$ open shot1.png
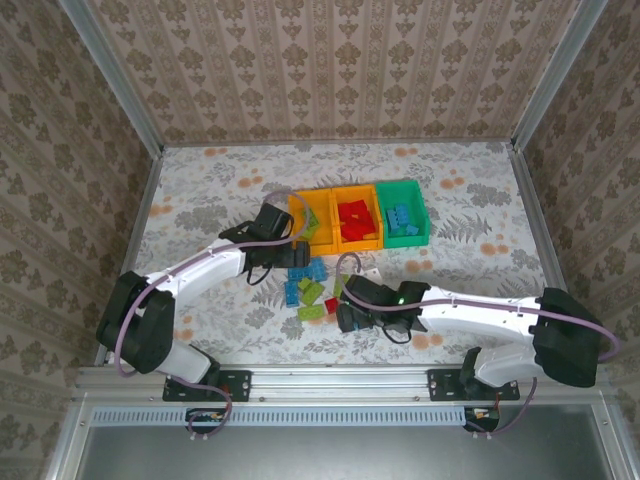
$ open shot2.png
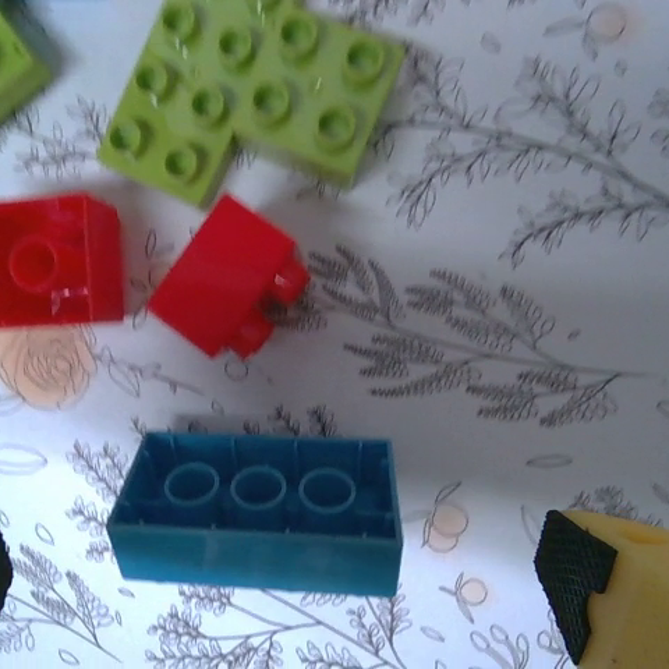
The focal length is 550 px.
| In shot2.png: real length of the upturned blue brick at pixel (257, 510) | 63 millimeters |
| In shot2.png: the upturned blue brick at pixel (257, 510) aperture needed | 34 millimeters |
